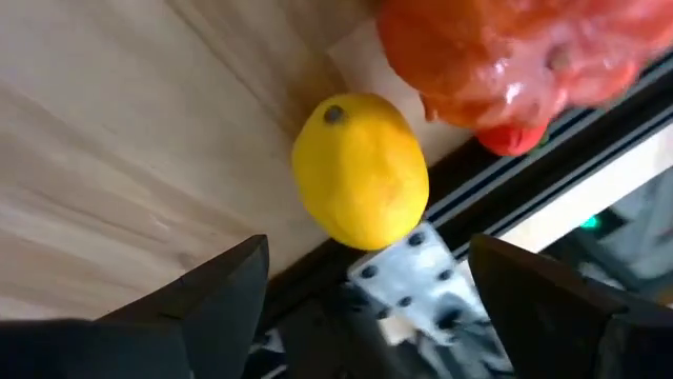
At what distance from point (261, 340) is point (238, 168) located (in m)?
0.091

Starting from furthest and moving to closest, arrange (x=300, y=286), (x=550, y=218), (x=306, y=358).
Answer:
(x=550, y=218) > (x=300, y=286) > (x=306, y=358)

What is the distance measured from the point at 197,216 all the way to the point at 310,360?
0.081 meters

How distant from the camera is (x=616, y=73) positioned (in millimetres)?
96

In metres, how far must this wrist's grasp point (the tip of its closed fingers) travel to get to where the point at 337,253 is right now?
0.085

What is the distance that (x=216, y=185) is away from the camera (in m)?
0.143

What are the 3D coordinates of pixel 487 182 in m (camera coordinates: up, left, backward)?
(0.004, -0.079, -0.185)

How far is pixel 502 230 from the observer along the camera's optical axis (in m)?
0.205

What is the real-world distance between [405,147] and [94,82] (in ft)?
0.330

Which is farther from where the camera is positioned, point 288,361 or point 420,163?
point 288,361

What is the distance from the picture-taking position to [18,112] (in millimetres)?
101

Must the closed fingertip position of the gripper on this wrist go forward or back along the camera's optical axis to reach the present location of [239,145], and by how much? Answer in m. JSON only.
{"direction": "forward", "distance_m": 0.027}

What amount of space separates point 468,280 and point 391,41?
0.571ft

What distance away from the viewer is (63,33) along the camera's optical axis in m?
0.093

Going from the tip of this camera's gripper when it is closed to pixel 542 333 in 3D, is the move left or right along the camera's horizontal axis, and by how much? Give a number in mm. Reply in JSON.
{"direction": "right", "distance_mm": 33}

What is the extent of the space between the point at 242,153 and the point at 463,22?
0.305ft

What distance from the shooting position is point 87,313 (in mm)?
160

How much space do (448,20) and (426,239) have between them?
122 mm

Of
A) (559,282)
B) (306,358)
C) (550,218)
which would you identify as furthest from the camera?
(550,218)

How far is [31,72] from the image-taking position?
0.096 m

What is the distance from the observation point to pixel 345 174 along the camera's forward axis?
11.3 cm

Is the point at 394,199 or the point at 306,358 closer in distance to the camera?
the point at 394,199

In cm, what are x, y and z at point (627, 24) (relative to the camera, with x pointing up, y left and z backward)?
(4.1, -7.1, -8.4)

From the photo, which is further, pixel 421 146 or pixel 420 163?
pixel 421 146

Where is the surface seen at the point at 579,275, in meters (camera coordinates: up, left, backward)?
(-0.019, -0.053, -0.076)

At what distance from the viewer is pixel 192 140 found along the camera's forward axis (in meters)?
0.127

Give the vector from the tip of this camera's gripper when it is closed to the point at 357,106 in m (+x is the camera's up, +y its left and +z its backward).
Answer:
(0.047, 0.006, -0.006)
